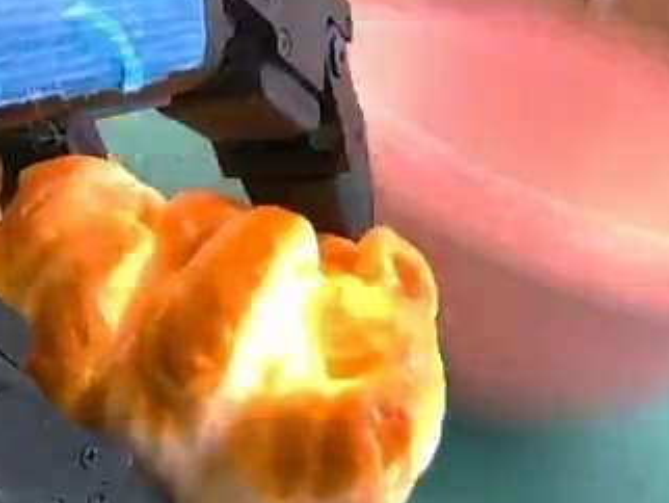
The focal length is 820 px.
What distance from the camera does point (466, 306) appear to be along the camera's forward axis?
24.0cm

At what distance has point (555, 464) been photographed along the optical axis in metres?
0.297

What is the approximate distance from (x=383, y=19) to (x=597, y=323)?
0.583ft

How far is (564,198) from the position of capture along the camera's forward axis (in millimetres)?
373

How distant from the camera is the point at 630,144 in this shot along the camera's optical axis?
36.5cm

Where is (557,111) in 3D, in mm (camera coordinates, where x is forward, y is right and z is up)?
(378, 98, 63)

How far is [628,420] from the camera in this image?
12.93 inches

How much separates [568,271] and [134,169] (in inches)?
8.58

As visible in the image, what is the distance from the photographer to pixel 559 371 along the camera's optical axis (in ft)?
0.818

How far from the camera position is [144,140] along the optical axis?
39.3 cm

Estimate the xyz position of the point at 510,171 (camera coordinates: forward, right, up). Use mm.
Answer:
(378, 77, 36)

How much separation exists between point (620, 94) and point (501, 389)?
0.169 metres

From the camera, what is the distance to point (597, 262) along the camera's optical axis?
21.9 cm

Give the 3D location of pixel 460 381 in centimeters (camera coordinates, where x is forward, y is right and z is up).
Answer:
(26.6, 3.9, -4.1)

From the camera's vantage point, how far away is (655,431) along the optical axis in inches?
12.89
